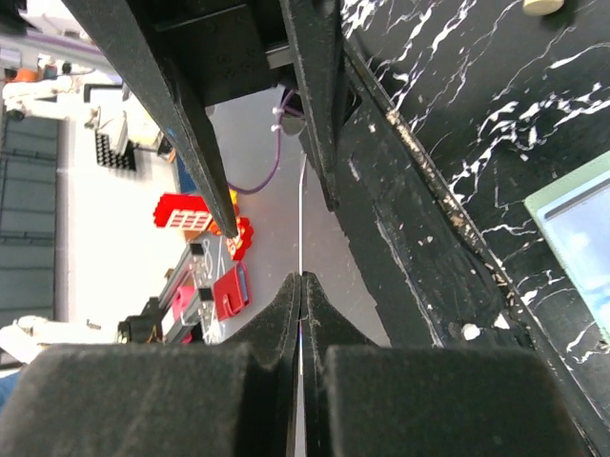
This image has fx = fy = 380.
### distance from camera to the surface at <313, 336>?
~0.083 m

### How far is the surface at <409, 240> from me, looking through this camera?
~0.377 m

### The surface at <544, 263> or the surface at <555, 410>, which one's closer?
the surface at <555, 410>

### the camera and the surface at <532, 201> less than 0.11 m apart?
no

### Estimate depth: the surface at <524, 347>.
~0.287 m

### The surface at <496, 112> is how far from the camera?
~0.310 m

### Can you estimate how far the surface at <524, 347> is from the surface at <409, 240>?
~0.137 m

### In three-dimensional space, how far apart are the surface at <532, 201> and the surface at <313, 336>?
~0.265 m

